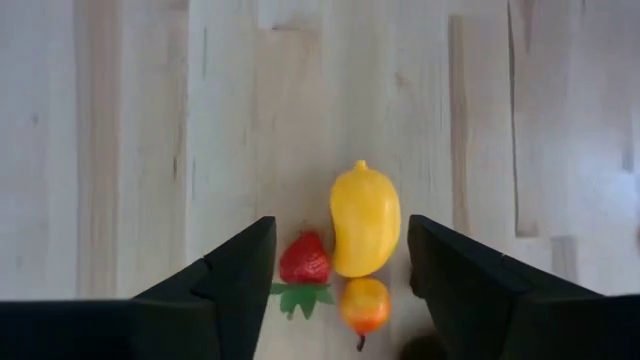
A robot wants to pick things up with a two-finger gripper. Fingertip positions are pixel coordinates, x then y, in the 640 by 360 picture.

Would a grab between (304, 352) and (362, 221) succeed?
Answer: No

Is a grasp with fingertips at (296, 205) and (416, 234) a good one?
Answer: Yes

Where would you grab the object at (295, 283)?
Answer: [[270, 232], [399, 251]]

